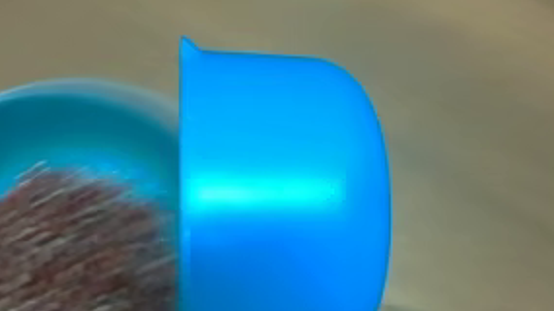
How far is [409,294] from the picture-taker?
394 millimetres

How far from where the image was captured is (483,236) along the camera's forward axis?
16.43 inches

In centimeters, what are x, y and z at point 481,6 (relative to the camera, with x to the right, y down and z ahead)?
(14.2, -10.3, 47.0)

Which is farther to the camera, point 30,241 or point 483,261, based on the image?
point 483,261

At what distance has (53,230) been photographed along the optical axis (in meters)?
0.307

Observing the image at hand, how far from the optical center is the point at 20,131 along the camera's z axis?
0.294 metres

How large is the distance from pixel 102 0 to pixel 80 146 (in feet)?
0.436

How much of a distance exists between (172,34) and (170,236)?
0.150 m

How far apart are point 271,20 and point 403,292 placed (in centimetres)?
19.6

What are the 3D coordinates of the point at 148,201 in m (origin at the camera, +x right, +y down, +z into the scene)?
(-0.067, 0.024, 0.323)

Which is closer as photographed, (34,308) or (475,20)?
(34,308)

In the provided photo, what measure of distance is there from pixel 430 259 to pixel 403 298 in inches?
1.25

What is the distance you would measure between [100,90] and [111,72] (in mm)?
14

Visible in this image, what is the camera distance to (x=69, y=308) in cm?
30.2

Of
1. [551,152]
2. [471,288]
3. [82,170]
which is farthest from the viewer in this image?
[551,152]

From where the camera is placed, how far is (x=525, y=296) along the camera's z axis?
1.350 feet

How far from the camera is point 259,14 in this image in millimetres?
429

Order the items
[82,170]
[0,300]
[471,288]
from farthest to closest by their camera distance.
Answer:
[471,288] → [82,170] → [0,300]

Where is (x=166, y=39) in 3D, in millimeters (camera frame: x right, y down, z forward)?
(-72, -74, 409)

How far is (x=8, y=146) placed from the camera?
11.76 inches

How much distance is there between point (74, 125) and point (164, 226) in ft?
0.224

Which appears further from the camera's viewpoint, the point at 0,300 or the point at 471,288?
the point at 471,288

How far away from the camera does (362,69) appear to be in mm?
434
